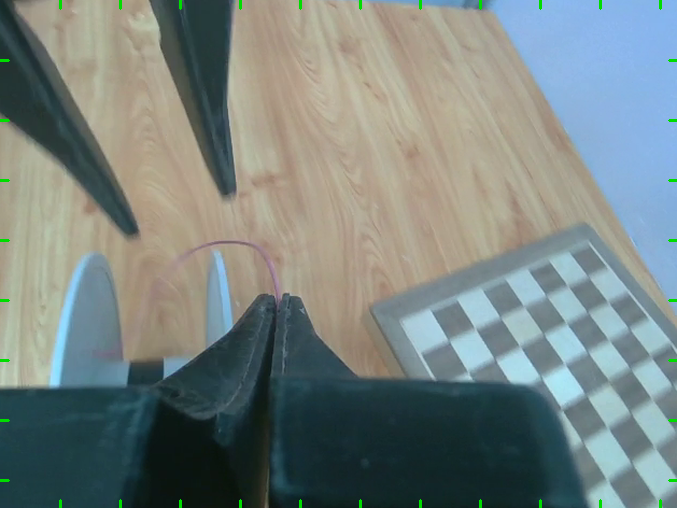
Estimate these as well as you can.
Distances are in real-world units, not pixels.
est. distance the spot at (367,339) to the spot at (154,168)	26.1 cm
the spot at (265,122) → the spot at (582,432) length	42.0 cm
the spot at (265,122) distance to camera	50.7 cm
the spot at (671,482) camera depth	40.2 cm
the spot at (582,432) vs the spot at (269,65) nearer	the spot at (582,432)
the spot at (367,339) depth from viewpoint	41.3 cm
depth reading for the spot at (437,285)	43.3 cm
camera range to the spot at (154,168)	43.7 cm
